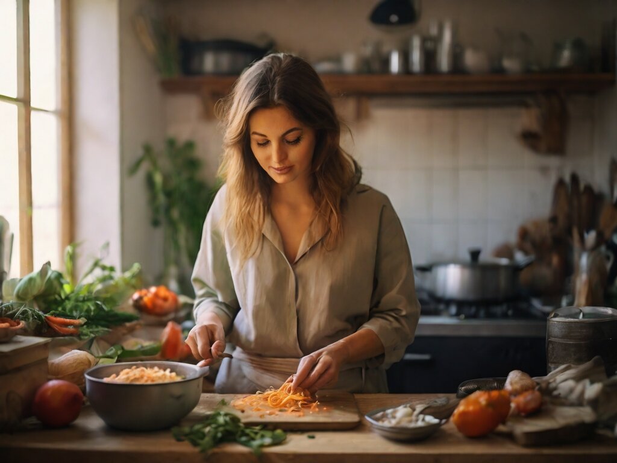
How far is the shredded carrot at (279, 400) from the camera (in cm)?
142.9
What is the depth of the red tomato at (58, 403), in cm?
135.2
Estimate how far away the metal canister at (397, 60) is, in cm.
320.1
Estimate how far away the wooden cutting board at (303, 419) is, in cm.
135.4
